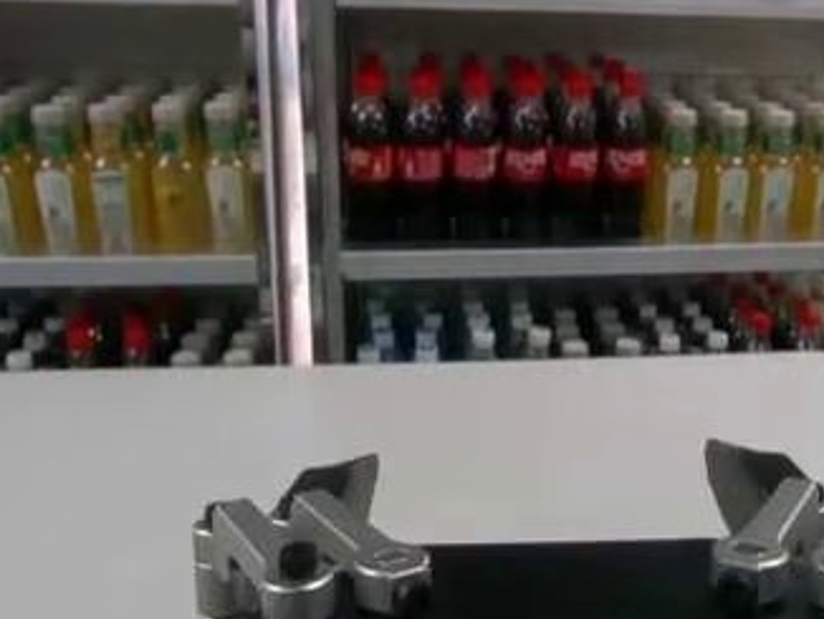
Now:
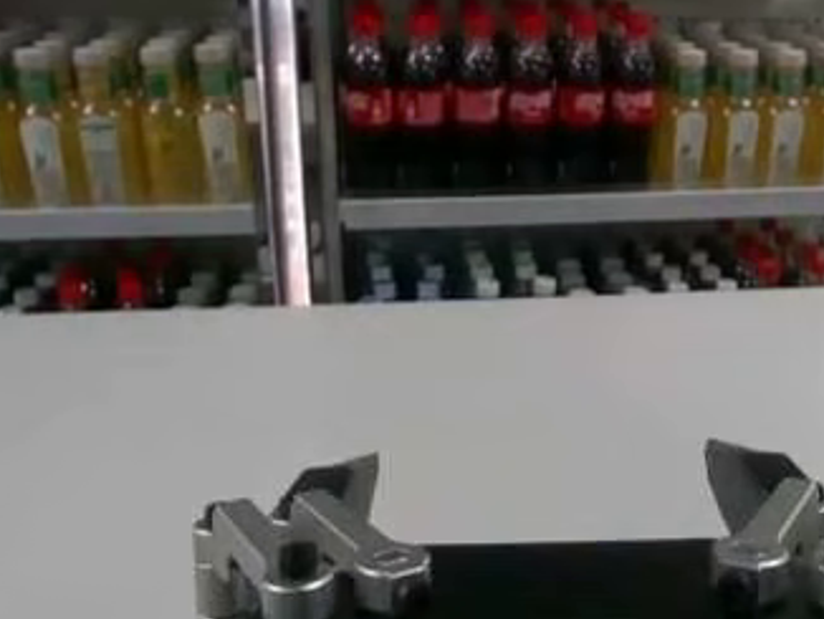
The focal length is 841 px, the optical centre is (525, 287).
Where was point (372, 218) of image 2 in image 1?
[372, 269]
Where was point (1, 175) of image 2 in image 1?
[15, 225]
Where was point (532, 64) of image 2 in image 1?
[528, 122]
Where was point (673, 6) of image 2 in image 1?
[667, 67]
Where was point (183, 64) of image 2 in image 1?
[192, 120]
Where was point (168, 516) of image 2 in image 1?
[155, 575]
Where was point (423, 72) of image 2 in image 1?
[423, 129]
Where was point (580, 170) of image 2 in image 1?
[574, 225]
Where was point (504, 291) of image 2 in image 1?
[499, 341]
